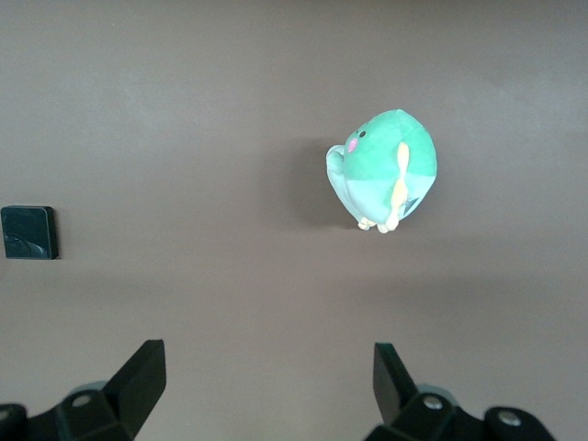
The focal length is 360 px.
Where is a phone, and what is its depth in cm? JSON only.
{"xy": [29, 232], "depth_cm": 54.7}
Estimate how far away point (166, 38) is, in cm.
51.5
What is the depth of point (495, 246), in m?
0.565
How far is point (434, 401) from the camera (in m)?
0.103
